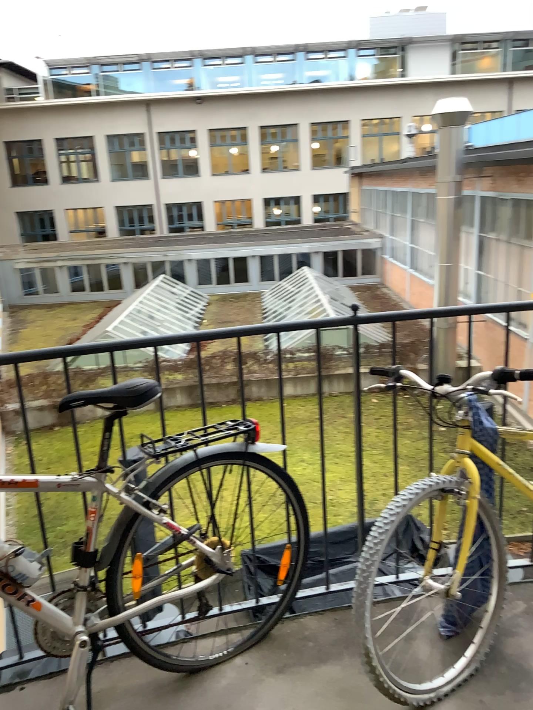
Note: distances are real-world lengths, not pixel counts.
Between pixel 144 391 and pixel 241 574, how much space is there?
743 millimetres

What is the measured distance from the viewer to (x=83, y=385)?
169 cm

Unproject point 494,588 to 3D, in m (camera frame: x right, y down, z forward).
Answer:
(0.73, 0.76, 1.87)

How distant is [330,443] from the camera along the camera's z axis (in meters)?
1.99

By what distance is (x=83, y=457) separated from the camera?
1604 millimetres

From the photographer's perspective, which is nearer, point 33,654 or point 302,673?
point 33,654

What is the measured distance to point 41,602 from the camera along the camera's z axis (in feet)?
5.24

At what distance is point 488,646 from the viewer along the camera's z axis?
1.84 metres

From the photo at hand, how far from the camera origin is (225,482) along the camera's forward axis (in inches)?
74.6

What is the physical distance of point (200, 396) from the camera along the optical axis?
1829 mm

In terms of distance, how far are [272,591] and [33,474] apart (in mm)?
867

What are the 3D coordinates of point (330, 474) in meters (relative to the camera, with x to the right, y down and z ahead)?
(0.22, 0.43, 2.01)

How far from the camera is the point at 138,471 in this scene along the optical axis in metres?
1.64

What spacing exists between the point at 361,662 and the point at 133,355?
109 cm

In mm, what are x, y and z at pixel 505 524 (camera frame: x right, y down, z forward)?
(768, 567, 1888)

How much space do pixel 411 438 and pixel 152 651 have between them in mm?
1081

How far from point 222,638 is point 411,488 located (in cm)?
80

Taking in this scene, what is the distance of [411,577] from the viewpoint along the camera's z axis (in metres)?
1.98

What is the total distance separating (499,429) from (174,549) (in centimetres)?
107
